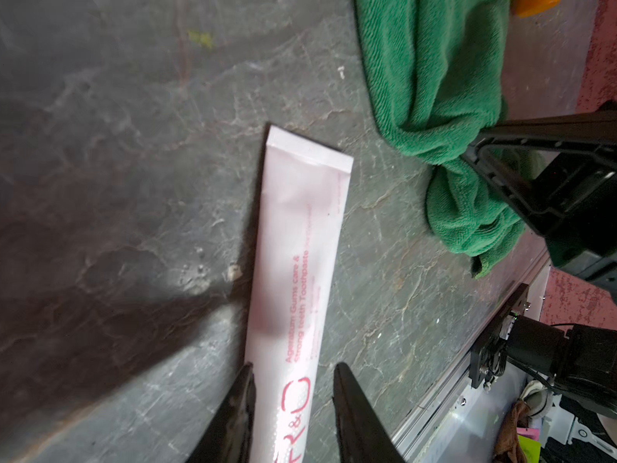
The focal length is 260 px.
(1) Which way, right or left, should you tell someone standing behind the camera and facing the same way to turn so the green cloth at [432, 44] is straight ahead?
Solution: right
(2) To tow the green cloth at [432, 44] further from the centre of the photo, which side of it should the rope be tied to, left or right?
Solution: right
